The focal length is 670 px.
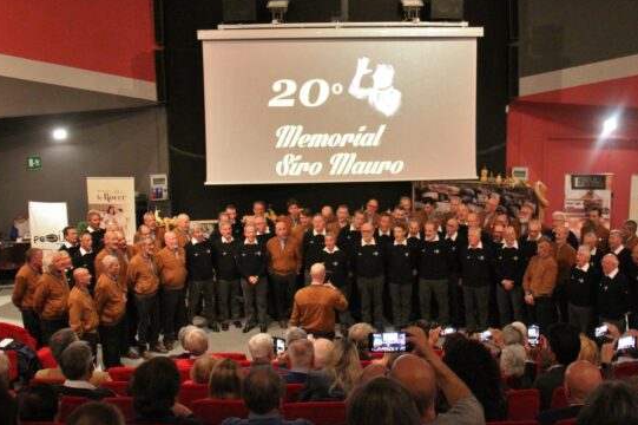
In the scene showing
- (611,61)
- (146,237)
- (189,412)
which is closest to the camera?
(189,412)

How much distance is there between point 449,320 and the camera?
8.19 meters

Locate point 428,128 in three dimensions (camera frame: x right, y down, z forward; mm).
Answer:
(1649, -1267, 9901)

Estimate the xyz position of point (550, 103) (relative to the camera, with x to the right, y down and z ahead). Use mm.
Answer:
(3786, -1785, 10699)

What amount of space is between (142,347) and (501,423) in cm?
519

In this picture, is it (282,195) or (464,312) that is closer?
(464,312)

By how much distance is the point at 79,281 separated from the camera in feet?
20.4

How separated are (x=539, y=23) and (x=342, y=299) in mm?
6278

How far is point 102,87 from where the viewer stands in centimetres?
1001

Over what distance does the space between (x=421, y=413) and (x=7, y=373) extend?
2.81 meters

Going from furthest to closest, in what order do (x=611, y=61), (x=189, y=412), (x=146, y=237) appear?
(x=611, y=61) → (x=146, y=237) → (x=189, y=412)

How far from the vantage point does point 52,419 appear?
3170mm

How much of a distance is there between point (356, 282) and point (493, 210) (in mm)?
2188

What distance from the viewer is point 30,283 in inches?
257

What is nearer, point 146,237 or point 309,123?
point 146,237

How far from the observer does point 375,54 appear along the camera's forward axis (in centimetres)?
963

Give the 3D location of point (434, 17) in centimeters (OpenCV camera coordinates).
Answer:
(170, -286, 960)

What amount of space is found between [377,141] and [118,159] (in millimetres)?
4173

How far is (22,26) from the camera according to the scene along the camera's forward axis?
885cm

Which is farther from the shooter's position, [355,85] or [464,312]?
[355,85]

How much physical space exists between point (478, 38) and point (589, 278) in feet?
15.9

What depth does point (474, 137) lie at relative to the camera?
9972 millimetres

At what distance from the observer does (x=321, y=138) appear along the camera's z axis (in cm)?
986
